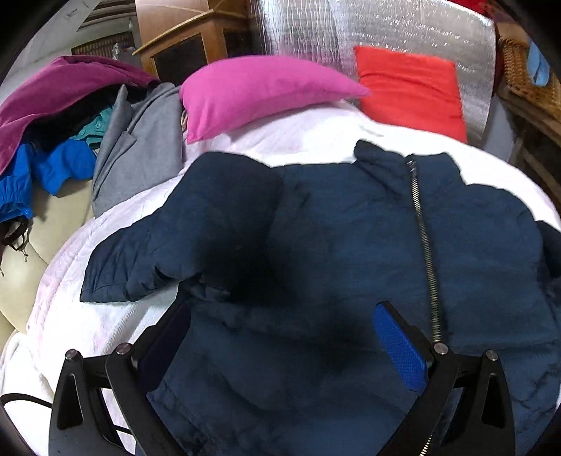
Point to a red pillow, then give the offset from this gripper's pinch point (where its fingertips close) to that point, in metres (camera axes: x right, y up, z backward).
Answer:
(410,87), offset (0.426, 0.536, -0.340)

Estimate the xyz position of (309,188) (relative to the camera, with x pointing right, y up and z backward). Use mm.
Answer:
(36, 66, -264)

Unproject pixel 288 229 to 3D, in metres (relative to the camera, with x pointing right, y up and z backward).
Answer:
(0.008, 0.013, -0.227)

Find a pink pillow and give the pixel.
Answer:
(259,91)

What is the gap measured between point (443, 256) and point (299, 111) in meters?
0.401

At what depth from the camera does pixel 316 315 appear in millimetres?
163

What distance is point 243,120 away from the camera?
1.207 feet

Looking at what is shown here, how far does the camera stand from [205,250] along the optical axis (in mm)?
132

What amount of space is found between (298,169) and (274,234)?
12.2 centimetres

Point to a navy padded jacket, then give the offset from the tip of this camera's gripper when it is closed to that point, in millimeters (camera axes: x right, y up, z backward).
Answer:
(351, 238), offset (73, 38, -83)

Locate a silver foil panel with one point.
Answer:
(385, 28)

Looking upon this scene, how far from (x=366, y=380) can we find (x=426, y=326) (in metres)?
0.070

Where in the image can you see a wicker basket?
(525, 73)

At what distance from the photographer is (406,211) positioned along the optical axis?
222mm

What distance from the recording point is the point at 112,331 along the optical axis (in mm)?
172

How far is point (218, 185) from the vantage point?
0.564ft

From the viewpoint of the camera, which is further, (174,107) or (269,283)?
(174,107)

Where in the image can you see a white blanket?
(87,315)

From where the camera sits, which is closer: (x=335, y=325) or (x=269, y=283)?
(x=335, y=325)

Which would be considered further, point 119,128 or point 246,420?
point 119,128

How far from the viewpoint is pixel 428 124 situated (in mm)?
467

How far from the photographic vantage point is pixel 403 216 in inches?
8.63

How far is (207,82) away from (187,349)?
44.3 centimetres
